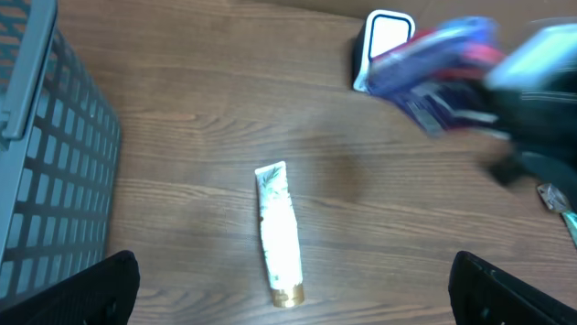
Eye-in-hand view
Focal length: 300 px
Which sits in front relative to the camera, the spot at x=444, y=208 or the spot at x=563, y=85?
spot at x=563, y=85
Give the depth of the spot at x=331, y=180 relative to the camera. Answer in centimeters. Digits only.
52.2
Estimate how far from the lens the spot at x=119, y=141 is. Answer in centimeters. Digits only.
46.9
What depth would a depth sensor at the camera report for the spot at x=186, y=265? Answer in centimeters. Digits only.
46.2
